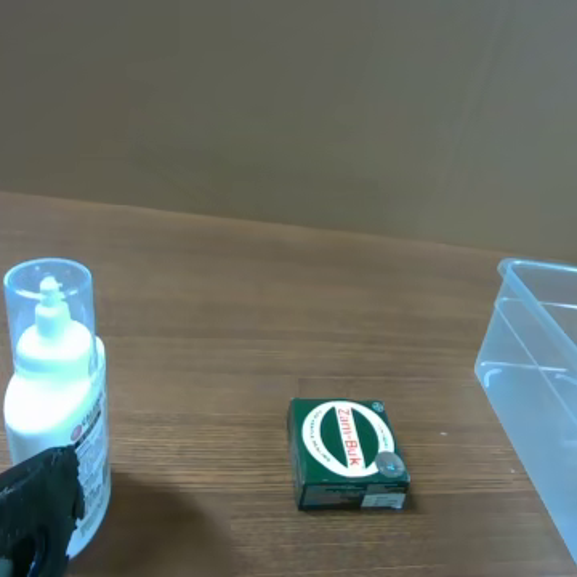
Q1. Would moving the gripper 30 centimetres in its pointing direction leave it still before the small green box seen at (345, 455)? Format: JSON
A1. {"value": false}

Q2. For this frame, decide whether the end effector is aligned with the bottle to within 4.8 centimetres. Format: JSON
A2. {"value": false}

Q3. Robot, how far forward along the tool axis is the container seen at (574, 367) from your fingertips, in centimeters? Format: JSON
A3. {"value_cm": 18.3}

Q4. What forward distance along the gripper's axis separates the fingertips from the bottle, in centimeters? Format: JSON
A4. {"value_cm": 8.6}

